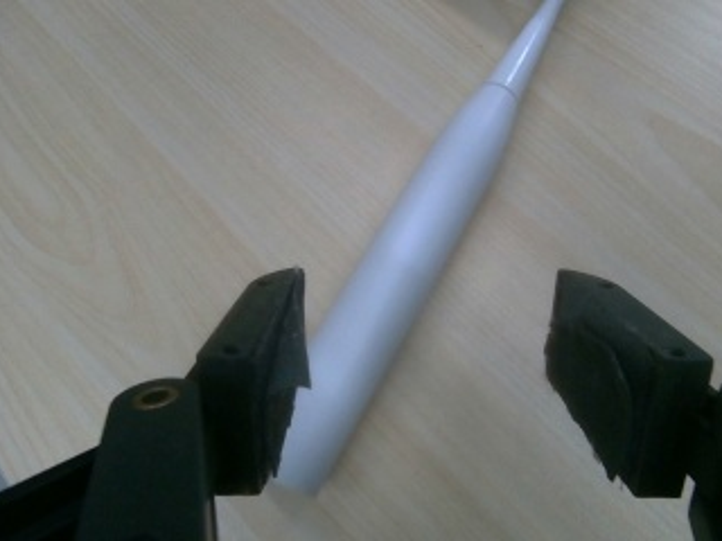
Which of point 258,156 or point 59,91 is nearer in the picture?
point 258,156

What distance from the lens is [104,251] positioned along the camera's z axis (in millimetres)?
196

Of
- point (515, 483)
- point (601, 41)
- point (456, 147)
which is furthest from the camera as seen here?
point (601, 41)

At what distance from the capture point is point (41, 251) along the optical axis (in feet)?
0.65

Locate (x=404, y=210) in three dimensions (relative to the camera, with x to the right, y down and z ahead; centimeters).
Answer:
(1.6, -2.1, 17.0)

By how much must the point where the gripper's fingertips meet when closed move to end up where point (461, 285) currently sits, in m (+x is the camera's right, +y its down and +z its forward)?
(0.022, -0.001, 0.063)

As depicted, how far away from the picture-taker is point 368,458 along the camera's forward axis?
16.0 centimetres

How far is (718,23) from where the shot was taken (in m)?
0.20

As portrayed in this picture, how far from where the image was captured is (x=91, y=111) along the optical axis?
0.22 m

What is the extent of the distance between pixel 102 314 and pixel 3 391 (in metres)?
0.04

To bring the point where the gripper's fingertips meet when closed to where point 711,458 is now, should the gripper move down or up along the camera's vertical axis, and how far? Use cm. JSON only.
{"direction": "down", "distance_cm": 1.9}

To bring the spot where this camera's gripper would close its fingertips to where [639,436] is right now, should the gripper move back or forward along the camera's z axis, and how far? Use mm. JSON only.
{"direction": "back", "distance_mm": 43}

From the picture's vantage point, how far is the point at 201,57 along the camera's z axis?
0.22 metres

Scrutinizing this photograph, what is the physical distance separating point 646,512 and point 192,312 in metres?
0.17

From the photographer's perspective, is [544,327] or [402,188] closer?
[544,327]

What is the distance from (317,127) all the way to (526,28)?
0.10m

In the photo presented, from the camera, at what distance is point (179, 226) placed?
0.20 metres

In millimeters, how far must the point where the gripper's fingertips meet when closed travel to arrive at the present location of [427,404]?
65

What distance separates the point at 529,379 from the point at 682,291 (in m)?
0.06

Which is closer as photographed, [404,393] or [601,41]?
[404,393]

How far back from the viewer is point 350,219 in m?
0.19

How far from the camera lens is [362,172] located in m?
0.19

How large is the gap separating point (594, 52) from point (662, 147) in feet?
0.17

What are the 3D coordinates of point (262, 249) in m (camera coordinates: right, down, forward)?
(-0.037, -0.008, 0.188)

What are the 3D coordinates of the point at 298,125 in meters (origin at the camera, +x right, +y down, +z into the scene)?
(-0.025, -0.060, 0.204)

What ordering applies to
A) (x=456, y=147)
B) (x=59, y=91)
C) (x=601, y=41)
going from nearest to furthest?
(x=456, y=147)
(x=601, y=41)
(x=59, y=91)

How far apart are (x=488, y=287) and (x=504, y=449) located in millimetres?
55
